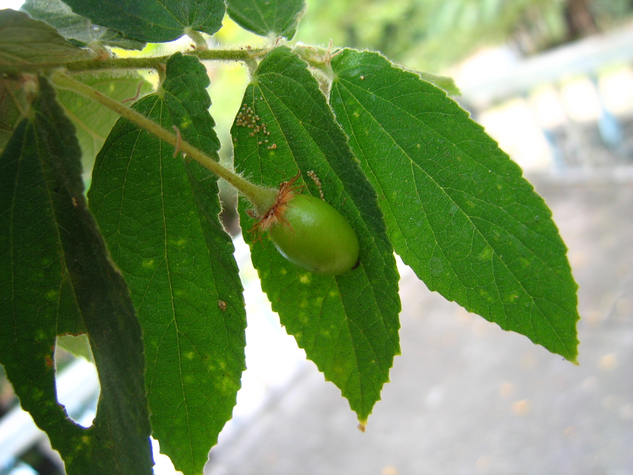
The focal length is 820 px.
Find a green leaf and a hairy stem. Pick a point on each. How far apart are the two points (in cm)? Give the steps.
Green leaf: at (302, 295), depth ≈ 14.2 cm
Hairy stem: at (175, 140), depth ≈ 12.6 cm
Difference in the image plane ≈ 3.2 cm
Depth difference = 14.2 − 12.6 = 1.6 cm
Distance = √(difference in the image plane² + depth difference²) = √(3.2² + 1.6²) = 3.6 cm
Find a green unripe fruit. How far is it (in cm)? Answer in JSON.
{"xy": [315, 237], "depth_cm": 13.3}
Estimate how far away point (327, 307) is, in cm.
14.0
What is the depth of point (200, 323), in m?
0.136
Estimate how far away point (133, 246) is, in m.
0.134
